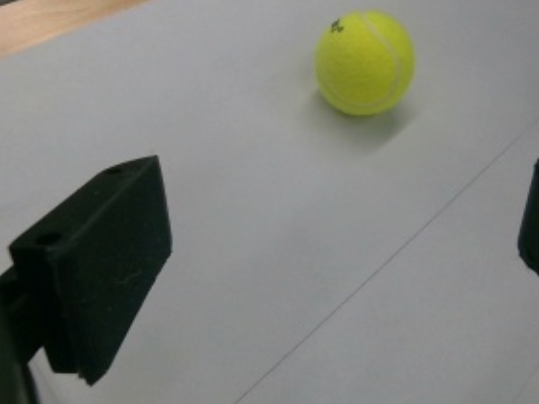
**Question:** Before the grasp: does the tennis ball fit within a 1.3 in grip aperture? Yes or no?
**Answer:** No

